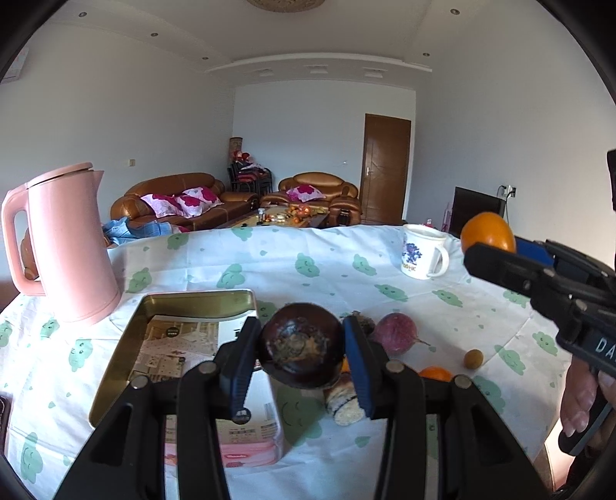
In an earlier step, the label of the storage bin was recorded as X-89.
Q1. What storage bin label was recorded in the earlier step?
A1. The recorded storage bin label was X-89.

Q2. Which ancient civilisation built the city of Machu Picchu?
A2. Machu Picchu was built by the Inca civilisation.

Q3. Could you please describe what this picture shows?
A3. The picture shows a gripper holding a dark round fruit above a table with a patterned cloth, a tray, a pitcher, a mug and assorted produce, with brown sofas and a wooden door in the background.

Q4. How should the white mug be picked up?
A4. Grasp it gently by the handle.

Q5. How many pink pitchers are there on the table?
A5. There is one pink pitcher on the table.

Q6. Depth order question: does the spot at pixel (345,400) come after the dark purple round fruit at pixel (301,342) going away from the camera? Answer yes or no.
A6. yes

